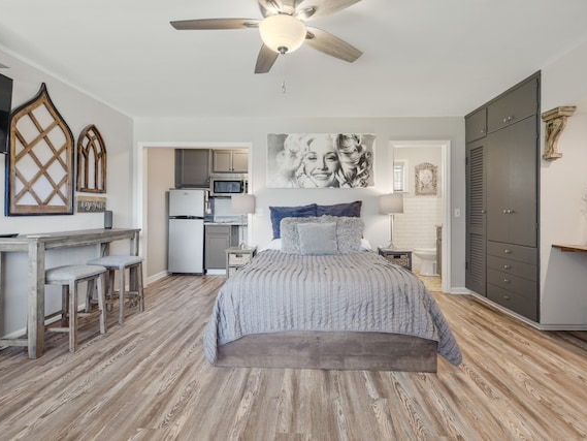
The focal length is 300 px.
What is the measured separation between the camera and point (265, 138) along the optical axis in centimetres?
442

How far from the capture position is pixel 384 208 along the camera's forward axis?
3985 millimetres

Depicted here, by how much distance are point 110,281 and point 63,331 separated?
1.13m

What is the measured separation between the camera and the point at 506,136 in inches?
133

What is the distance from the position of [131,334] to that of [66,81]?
271cm

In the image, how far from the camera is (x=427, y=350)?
2.09m

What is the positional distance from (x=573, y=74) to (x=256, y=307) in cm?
328

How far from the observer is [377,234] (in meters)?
4.29

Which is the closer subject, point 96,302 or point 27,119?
point 27,119

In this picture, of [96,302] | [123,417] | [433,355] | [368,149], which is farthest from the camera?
[368,149]

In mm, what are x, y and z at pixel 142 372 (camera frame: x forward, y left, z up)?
(2152, 1057, -1066)

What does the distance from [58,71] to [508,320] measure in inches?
206

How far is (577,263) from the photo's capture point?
2.83 m

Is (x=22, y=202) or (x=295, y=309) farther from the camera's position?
(x=22, y=202)

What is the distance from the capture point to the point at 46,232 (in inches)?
119

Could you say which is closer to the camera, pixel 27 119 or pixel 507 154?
pixel 27 119

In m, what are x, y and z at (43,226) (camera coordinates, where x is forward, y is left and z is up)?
(3.02, 2.44, -0.06)

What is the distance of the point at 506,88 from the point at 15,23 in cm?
454

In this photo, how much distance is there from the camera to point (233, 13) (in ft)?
7.08

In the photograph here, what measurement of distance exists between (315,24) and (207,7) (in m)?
0.76

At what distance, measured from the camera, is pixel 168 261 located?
539 centimetres

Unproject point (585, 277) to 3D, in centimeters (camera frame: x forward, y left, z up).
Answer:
(283, -279, -54)

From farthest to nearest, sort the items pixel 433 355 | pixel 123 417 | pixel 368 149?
pixel 368 149
pixel 433 355
pixel 123 417
